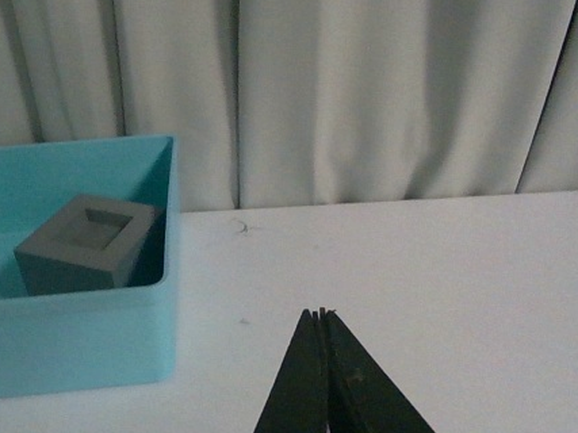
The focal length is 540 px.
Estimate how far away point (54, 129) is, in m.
0.543
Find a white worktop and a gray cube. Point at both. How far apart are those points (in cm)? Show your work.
White worktop: at (471, 276), depth ≈ 51.1 cm
Gray cube: at (85, 248), depth ≈ 42.0 cm
Gap in the image plane ≈ 34.0 cm
Depth gap = 51.1 - 42.0 = 9.1 cm
Total distance = sqrt(gap in the image plane^2 + depth gap^2) = sqrt(34.0^2 + 9.1^2) = 35.2 cm
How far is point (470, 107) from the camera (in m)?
0.552
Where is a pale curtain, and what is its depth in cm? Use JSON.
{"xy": [362, 20], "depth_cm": 50.5}
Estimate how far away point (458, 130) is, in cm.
56.9
